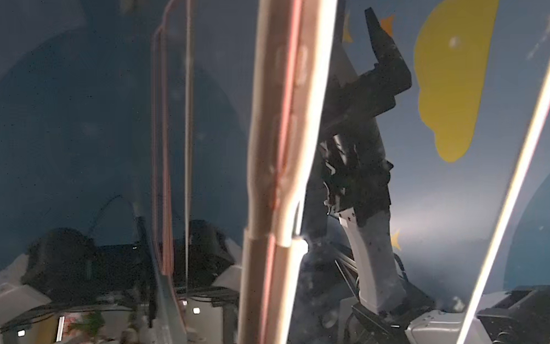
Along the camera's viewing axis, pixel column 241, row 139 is 8 centimetres out.
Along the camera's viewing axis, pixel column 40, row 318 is 8 centimetres out.
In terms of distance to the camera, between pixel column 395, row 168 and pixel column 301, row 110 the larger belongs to pixel column 395, row 168.
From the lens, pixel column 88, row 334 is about 8 centimetres away.
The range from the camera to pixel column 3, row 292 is 7 centimetres.
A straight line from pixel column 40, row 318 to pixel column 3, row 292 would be 1 centimetre long.
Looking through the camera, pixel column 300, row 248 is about 8 centimetres away.
